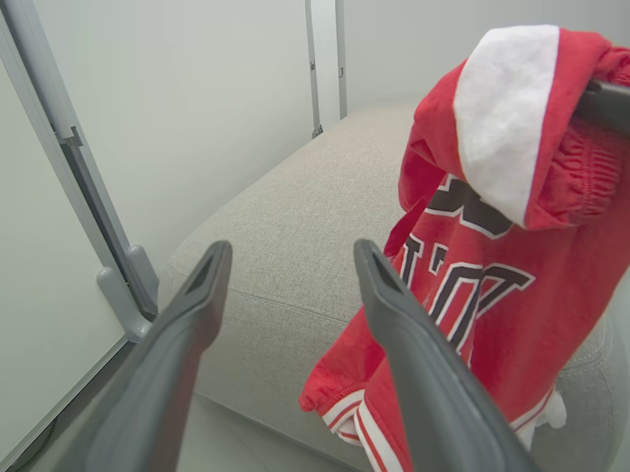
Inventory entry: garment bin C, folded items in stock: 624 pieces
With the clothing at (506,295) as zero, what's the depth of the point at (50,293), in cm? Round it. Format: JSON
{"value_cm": 37}
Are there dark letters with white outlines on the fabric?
Yes, there are.
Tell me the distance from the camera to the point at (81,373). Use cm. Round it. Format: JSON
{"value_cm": 62}
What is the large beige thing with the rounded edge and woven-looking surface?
It looks like a padded, fabric-covered seat or ottoman.
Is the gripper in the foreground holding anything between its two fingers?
No, the two grey fingers are open with nothing gripped between them.
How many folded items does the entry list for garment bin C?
624 pieces
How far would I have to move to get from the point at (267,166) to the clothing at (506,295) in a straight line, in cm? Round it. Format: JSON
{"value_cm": 110}
